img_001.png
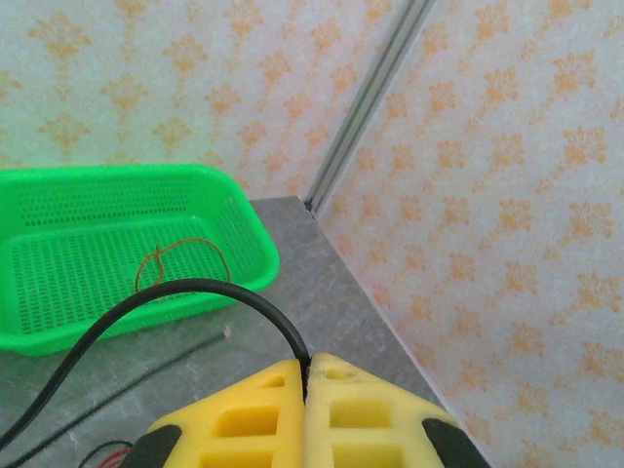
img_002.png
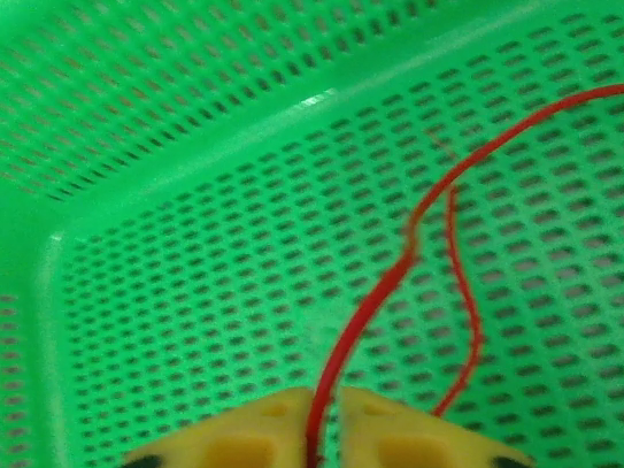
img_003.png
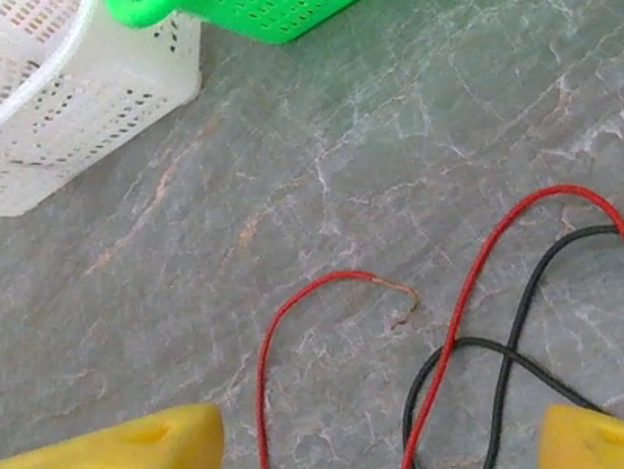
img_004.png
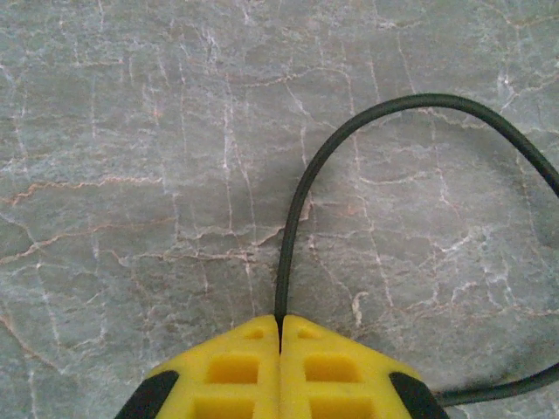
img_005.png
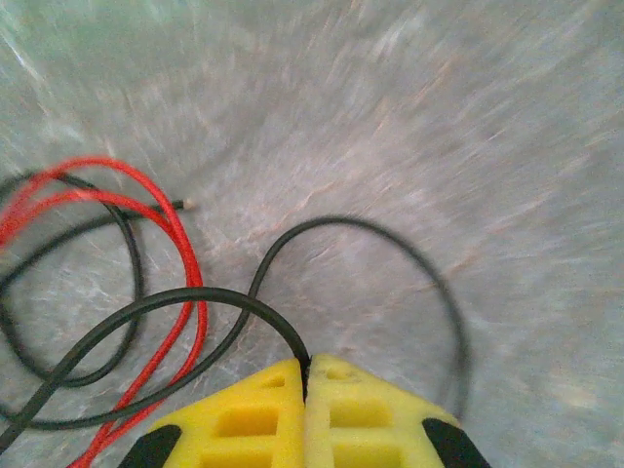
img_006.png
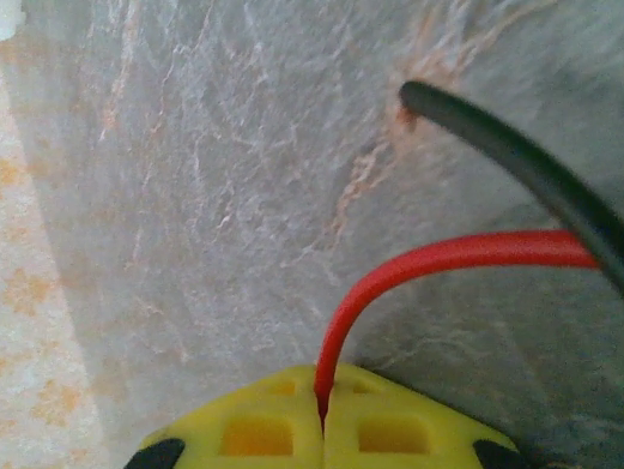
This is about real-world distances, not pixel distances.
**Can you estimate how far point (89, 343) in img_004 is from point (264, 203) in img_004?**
6.2 centimeters

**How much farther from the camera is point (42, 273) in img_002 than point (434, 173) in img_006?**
17.3 centimeters

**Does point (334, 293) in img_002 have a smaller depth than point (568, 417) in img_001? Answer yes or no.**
yes

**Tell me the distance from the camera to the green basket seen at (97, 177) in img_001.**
56.1 centimeters

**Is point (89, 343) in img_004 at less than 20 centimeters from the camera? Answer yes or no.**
yes

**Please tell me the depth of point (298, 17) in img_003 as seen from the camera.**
35.0 centimeters

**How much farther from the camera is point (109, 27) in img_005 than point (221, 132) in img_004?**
5.6 centimeters

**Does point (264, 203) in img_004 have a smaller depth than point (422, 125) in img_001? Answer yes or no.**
yes

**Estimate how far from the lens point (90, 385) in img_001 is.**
45.6 centimeters

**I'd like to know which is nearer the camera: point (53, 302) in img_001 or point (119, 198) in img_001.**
point (53, 302) in img_001

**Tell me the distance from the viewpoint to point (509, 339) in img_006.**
6.1 centimeters

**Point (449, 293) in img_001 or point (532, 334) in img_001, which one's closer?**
point (532, 334) in img_001

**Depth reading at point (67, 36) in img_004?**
9.3 centimeters

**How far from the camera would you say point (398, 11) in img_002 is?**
16.4 centimeters

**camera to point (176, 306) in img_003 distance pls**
39.5 centimeters

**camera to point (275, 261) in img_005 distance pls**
14.8 centimeters

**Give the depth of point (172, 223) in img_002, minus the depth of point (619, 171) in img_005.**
5.5 centimeters

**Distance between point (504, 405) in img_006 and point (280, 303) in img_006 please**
5.7 centimeters

